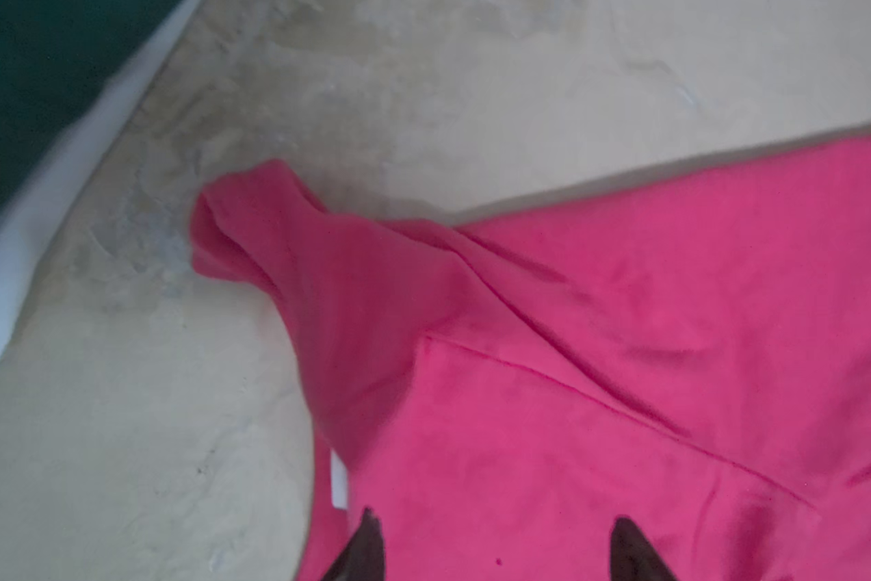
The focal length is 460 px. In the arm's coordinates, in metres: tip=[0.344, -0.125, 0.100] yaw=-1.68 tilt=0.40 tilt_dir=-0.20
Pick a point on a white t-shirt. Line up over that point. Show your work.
White t-shirt: at (7, 276)
Where the gripper would land: (485, 405)
Error right in the picture ~ -0.157 m
Error up in the picture ~ 0.047 m
Picture right, in the arm's axes = (cos(yaw), sin(yaw)) = (cos(-1.68), sin(-1.68)) = (-0.109, -0.994)
Picture up, in the arm's axes = (-sin(yaw), cos(yaw)) = (0.994, -0.109)
Move = error right * picture right + error up * picture up = -0.157 * (-0.109, -0.994) + 0.047 * (0.994, -0.109) = (0.064, 0.151) m
Goal = tip + move = (0.344, -0.125) + (0.064, 0.151) = (0.408, 0.026) m
Length of the move = sqrt(0.064**2 + 0.151**2) = 0.164 m
Lined up to begin with (within 0.02 m)? 0.164 >= 0.02, so no
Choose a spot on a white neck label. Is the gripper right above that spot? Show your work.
White neck label: at (339, 483)
Where the gripper would land: (485, 405)
Error right in the picture ~ -0.056 m
Error up in the picture ~ -0.029 m
Picture right, in the arm's axes = (cos(yaw), sin(yaw)) = (cos(-1.68), sin(-1.68)) = (-0.109, -0.994)
Picture up, in the arm's axes = (-sin(yaw), cos(yaw)) = (0.994, -0.109)
Move = error right * picture right + error up * picture up = -0.056 * (-0.109, -0.994) + (-0.029) * (0.994, -0.109) = (-0.023, 0.059) m
Goal = tip + move = (0.344, -0.125) + (-0.023, 0.059) = (0.321, -0.066) m
Length of the move = sqrt((-0.023)**2 + 0.059**2) = 0.063 m
Lined up (within 0.02 m)? 0.063 >= 0.02, so no
